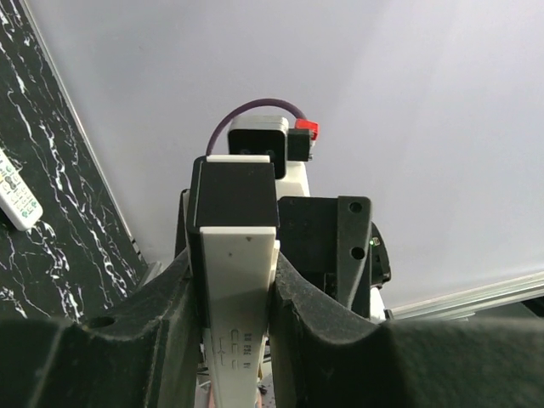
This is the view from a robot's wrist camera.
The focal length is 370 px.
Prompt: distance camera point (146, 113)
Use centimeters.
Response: around 73.4 cm

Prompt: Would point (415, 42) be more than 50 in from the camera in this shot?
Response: nope

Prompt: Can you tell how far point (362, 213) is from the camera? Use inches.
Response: around 9.3 in

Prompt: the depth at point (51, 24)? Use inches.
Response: around 26.5 in

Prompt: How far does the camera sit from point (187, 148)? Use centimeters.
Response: around 76.0 cm

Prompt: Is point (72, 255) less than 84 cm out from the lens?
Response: yep

